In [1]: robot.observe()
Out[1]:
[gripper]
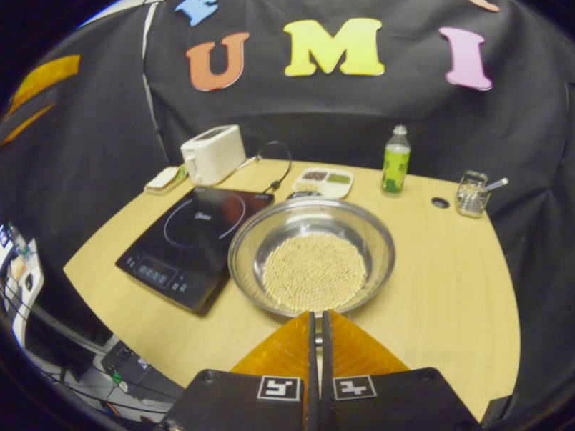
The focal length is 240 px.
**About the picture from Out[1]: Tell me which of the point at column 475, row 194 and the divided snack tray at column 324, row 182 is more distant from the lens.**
the divided snack tray at column 324, row 182

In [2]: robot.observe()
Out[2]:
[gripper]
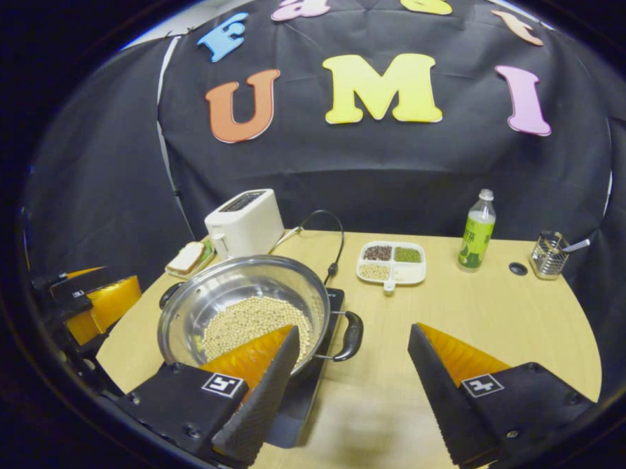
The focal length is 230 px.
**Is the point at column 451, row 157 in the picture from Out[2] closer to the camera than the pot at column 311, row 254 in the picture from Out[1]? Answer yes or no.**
no

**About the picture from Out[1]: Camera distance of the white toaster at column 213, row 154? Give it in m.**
roughly 0.668 m

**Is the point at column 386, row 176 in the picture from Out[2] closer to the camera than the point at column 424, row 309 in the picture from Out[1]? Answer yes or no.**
no

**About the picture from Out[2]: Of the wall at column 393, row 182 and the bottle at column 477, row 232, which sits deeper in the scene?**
the wall

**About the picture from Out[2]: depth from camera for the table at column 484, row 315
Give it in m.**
roughly 0.312 m

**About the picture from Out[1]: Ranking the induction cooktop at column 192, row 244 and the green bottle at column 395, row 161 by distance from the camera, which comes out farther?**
the green bottle

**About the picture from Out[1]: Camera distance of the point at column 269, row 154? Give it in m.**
roughly 0.932 m

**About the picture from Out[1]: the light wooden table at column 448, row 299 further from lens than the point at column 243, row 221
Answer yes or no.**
no

